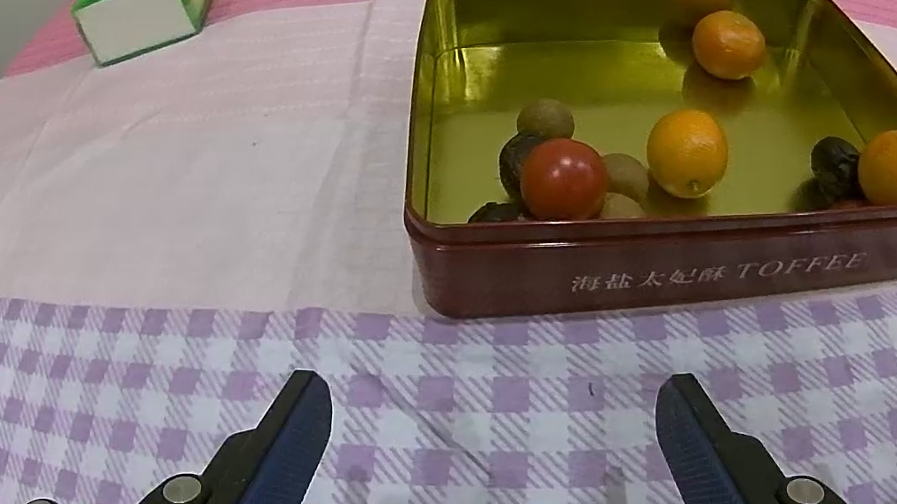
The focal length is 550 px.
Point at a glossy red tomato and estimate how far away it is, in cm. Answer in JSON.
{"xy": [565, 176], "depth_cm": 18.8}
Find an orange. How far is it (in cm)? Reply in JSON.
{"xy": [688, 152], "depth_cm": 21.1}
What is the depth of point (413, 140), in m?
0.19
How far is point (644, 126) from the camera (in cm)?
26.2
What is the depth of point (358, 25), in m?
0.33
